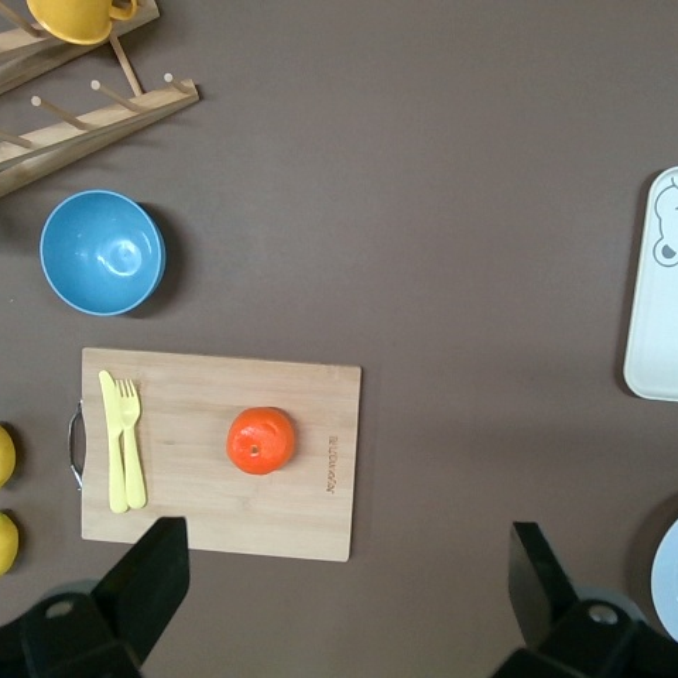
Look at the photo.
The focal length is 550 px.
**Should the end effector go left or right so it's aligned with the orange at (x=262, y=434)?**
left

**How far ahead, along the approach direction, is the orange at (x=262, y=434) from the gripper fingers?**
0.423 metres

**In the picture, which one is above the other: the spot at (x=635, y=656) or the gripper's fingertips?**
the gripper's fingertips

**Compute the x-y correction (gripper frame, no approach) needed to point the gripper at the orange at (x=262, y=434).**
left 0.123 metres, down 0.072 metres

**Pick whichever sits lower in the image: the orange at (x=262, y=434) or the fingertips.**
the fingertips

